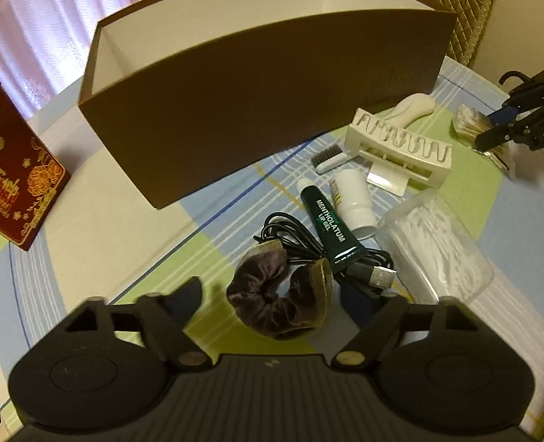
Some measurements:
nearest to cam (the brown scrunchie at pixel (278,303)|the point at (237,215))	the brown scrunchie at pixel (278,303)
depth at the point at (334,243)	166 mm
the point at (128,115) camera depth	134 mm
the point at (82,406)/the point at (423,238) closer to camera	the point at (82,406)
